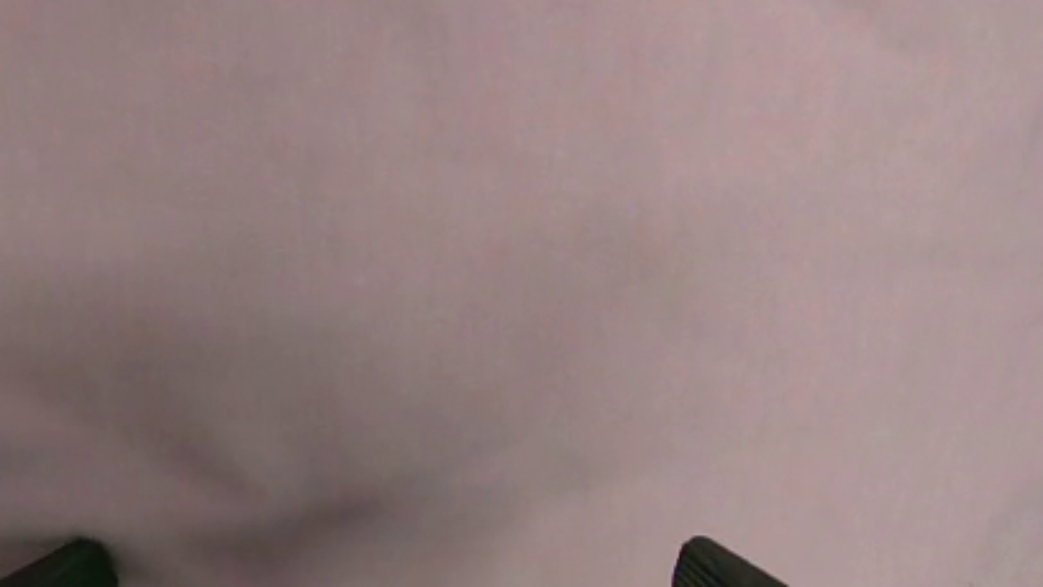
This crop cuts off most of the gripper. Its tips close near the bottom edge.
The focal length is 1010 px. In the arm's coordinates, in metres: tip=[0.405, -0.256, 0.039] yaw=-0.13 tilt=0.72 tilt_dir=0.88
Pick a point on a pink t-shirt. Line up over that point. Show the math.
Pink t-shirt: pixel (388, 219)
Spot straight below the gripper: (338, 518)
Gap right in the image ≈ 0.009 m
Gap up in the image ≈ 0.049 m
Image right, in the arm's axes = (cos(yaw), sin(yaw)) = (cos(-0.13), sin(-0.13)) = (0.992, -0.130)
Image up, in the arm's axes = (-sin(yaw), cos(yaw)) = (0.130, 0.992)
Move = gap right × image right + gap up × image up = 0.009 × (0.992, -0.130) + 0.049 × (0.130, 0.992) = (0.015, 0.047) m
Target = tip + move = (0.405, -0.256) + (0.015, 0.047) = (0.420, -0.209) m
Length of the move = √(0.015² + 0.047²) = 0.049 m
Lined up already (within 0.02 m)? 0.049 ≥ 0.02, so no
